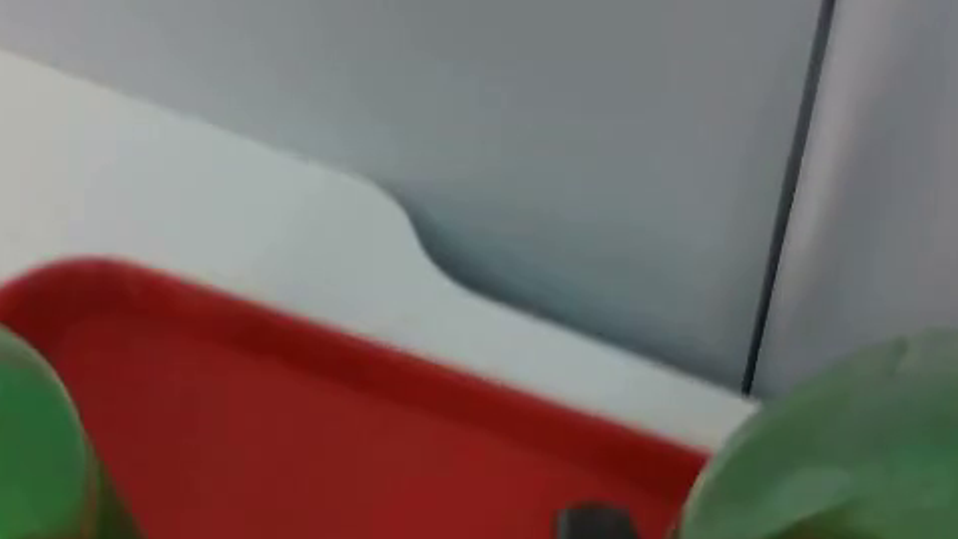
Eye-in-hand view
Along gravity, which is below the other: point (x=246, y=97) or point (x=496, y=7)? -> Point (x=246, y=97).
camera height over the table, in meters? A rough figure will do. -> About 0.31 metres.
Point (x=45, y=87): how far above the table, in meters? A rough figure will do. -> About 0.00 metres.
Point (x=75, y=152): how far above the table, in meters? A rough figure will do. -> About 0.00 metres.
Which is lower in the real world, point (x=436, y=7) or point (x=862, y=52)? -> Point (x=436, y=7).
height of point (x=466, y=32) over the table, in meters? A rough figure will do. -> About 0.09 metres.
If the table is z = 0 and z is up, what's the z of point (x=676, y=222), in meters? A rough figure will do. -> About 0.04 metres.
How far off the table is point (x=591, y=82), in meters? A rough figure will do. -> About 0.08 metres.
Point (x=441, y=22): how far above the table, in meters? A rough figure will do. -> About 0.09 metres.
